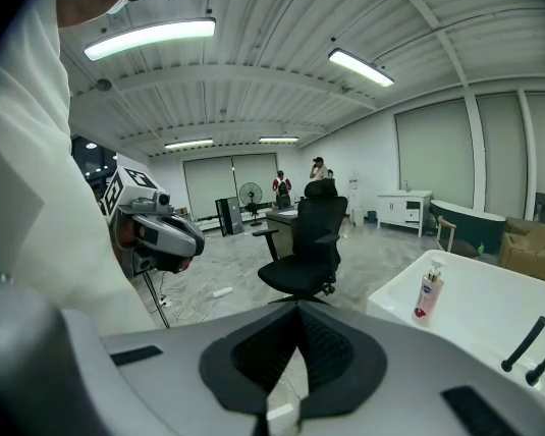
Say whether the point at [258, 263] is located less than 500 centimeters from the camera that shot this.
yes
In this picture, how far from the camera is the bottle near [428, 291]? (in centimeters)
~31 centimeters
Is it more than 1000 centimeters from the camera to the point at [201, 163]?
no
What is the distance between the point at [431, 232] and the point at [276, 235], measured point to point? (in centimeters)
~309 centimeters
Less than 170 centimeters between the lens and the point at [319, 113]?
no
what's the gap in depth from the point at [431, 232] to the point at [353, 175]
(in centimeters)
~205 centimeters
